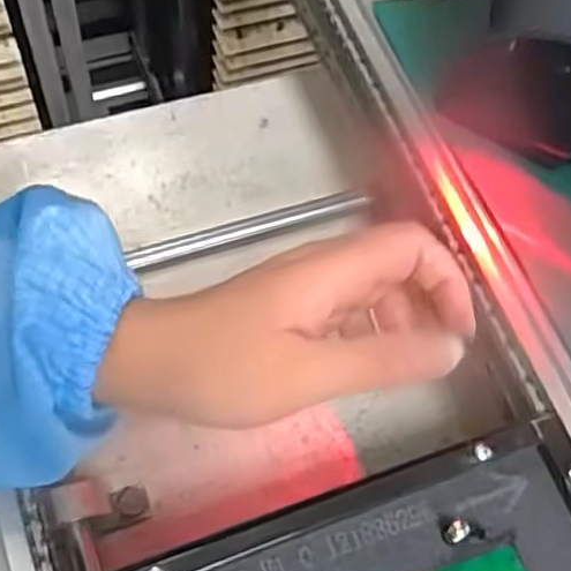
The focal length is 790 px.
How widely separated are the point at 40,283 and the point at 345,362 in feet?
0.371

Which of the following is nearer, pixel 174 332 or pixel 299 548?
pixel 174 332

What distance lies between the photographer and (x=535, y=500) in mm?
344

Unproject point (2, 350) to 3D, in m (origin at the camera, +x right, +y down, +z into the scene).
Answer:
(-0.108, 0.025, 0.301)

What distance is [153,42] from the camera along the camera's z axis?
3.974 feet

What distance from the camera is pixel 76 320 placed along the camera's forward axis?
11.23 inches

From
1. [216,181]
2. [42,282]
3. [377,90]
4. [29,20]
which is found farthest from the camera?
[29,20]

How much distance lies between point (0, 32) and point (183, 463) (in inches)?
18.09

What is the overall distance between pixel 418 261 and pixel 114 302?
118 millimetres

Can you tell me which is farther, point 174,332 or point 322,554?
point 322,554

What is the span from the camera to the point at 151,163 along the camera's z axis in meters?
0.548

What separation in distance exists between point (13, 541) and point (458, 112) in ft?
1.021

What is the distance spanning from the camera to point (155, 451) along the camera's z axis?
1.481 feet

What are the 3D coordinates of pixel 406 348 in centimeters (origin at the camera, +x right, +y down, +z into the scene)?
(4.4, 2.3, 28.6)

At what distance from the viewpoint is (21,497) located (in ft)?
1.081

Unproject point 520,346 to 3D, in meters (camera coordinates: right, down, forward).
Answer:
(0.116, 0.031, 0.386)

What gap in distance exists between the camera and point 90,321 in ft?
0.947

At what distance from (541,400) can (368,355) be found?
13.1 cm

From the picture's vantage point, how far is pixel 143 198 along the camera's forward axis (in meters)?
0.537

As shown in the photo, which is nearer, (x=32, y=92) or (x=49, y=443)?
(x=49, y=443)

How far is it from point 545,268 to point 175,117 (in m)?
0.285

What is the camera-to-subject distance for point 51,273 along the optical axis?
0.937 feet

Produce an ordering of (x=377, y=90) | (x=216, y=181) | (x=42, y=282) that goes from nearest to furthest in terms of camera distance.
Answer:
(x=42, y=282)
(x=377, y=90)
(x=216, y=181)
